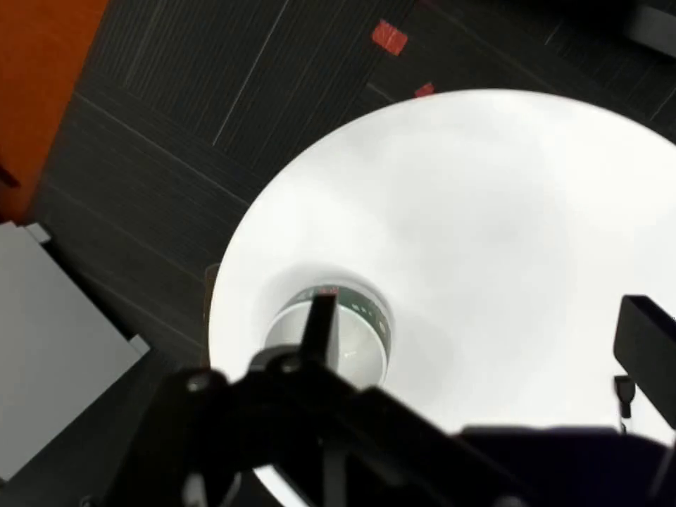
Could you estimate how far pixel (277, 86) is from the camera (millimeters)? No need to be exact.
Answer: about 1120 mm
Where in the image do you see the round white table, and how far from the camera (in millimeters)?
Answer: (488, 205), 482 mm
